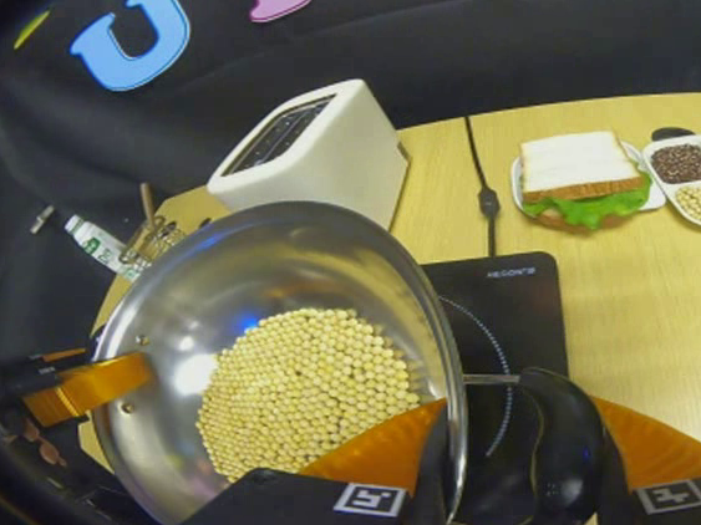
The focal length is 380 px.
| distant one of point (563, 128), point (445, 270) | Point (563, 128). |
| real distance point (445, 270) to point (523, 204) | 10 cm. |
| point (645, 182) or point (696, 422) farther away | Point (645, 182). |
